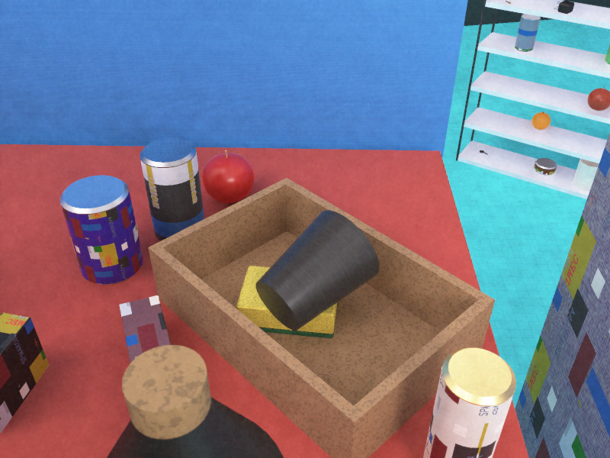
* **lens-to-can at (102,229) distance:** 26 inches.
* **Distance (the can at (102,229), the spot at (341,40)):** 17 inches.
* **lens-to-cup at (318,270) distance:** 23 inches.
